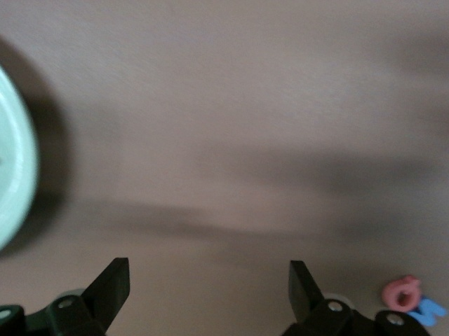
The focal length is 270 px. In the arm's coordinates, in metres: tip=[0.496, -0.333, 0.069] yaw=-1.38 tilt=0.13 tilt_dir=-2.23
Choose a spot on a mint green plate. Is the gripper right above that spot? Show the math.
Mint green plate: pixel (17, 138)
Spot straight below the gripper: (207, 226)
Error right in the image: about -0.130 m
Error up in the image: about 0.082 m
Image right, in the arm's axes = (cos(yaw), sin(yaw)) = (cos(-1.38), sin(-1.38)) = (0.190, -0.982)
Image up, in the arm's axes = (-sin(yaw), cos(yaw)) = (0.982, 0.190)
Move = error right * image right + error up * image up = -0.130 * (0.190, -0.982) + 0.082 * (0.982, 0.190) = (0.056, 0.143) m
Target = tip + move = (0.496, -0.333) + (0.056, 0.143) = (0.552, -0.190) m
Length of the move = sqrt(0.056^2 + 0.143^2) = 0.154 m
Lined up (within 0.02 m)? 0.154 >= 0.02, so no
